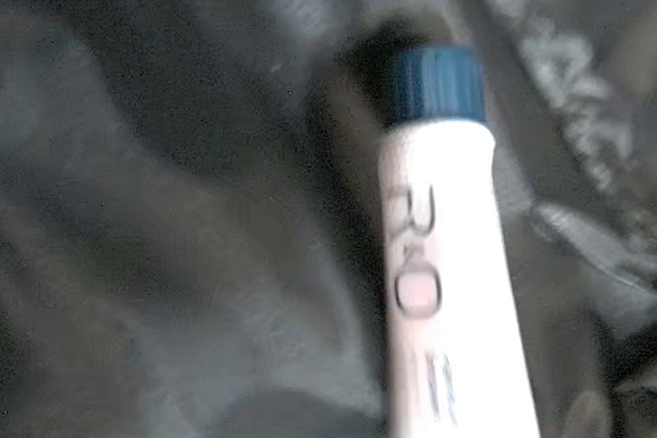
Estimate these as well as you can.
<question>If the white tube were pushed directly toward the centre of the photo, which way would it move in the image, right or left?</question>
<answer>left</answer>
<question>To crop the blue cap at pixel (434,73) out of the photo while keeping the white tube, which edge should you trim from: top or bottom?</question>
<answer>top</answer>
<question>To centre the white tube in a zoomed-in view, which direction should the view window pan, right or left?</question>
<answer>right</answer>
